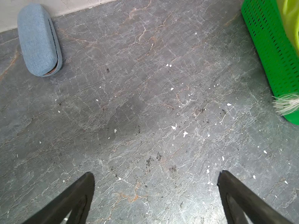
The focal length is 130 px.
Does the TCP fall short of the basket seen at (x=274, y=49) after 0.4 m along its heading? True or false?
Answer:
false
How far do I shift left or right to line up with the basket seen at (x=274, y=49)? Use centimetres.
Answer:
Should be 23.1 cm right.
